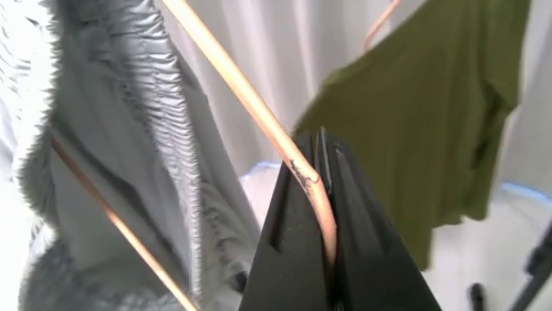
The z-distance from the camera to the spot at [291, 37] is 45 inches.
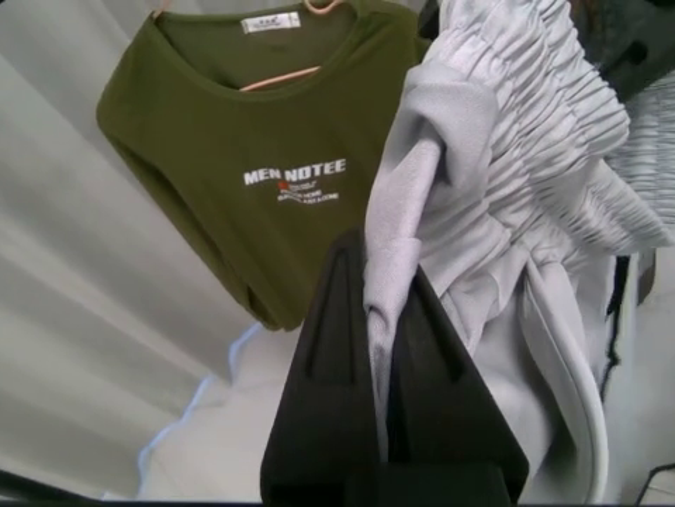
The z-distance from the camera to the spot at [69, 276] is 41 inches.
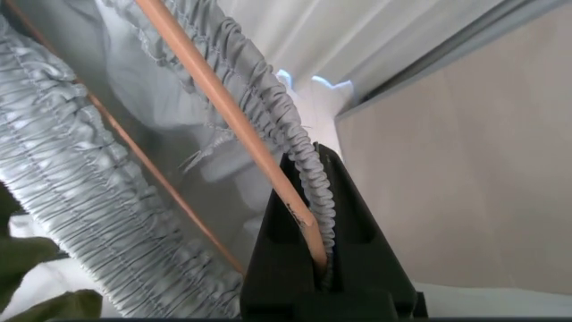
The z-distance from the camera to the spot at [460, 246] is 39 inches.
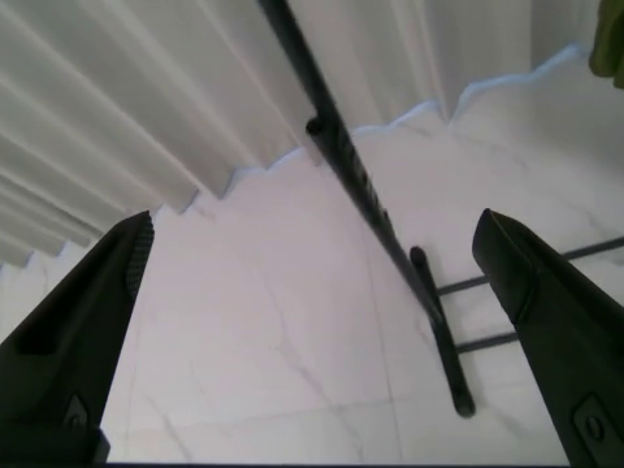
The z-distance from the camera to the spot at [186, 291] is 55 inches.
